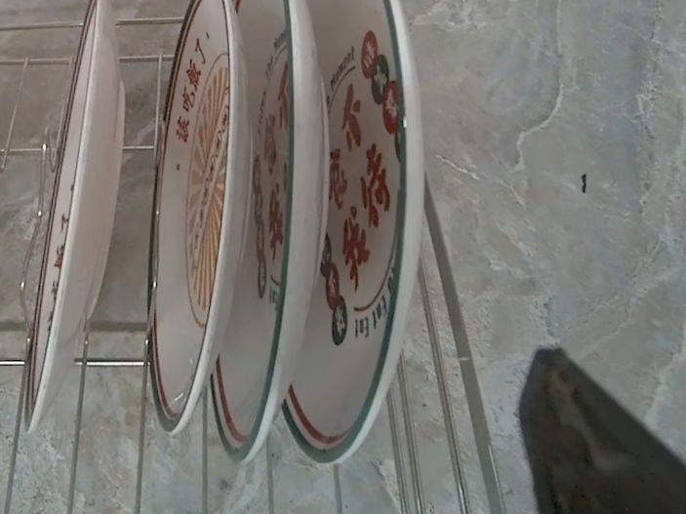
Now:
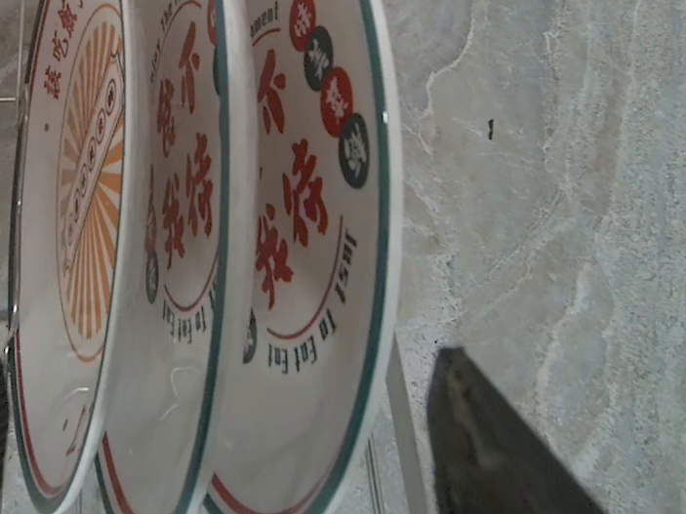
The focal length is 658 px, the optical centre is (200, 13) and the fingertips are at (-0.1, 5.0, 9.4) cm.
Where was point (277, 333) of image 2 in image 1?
[356, 306]
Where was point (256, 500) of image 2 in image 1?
[322, 425]
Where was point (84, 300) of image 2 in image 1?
[207, 281]
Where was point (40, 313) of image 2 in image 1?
[173, 306]
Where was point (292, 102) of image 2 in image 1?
[365, 120]
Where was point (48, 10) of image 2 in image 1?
[178, 74]
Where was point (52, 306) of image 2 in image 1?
[182, 299]
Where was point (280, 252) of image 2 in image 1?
[360, 240]
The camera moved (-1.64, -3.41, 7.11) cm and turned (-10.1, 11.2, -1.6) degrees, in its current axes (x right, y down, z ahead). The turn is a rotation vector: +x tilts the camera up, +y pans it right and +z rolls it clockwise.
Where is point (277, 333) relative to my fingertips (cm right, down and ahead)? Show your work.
Match in image 1: (356, 306)
Lens distortion: small
Without the rotation = (356, 306) rotated by (10.1, -11.2, 1.6) degrees = (213, 172)
Disparity in y = 172 - 333 = -161 px
Pixels from centre = 172 - 13 = 159 px
Depth = (focal length * move down - pixels from centre * move ahead) / disparity = (658 * (-3.41) - 159 * 7.11) / (-161) = (-2243.78 - 1130.49) / (-161) = -3374.27 / (-161) = 21.0 cm
Right of the camera ~ 2.5 cm
Down from the camera ~ 9.5 cm
From the fingertips = (right, down, depth) - fingertips = (2.5, 9.5, 21.0) - (-0.1, 5.0, 9.4) = (2.6, 4.5, 11.6) cm
Between the fingers? no
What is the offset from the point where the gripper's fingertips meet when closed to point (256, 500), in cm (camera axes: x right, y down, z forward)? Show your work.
Match in image 1: (322, 425)
Lens distortion: small
Without the rotation = (322, 425) rotated by (10.1, -11.2, 1.6) degrees = (178, 275)
Disparity in y = 275 - 500 = -225 px
Pixels from centre = 275 - 13 = 262 px
Depth = (focal length * move down - pixels from centre * move ahead) / disparity = (658 * (-3.41) - 262 * 7.11) / (-225) = (-2243.78 - 1862.82) / (-225) = -4106.6 / (-225) = 18.3 cm
Right of the camera ~ 1.6 cm
Down from the camera ~ 12.7 cm
From the fingertips = (right, down, depth) - fingertips = (1.6, 12.7, 18.3) - (-0.1, 5.0, 9.4) = (1.7, 7.7, 8.9) cm
Between the fingers? no
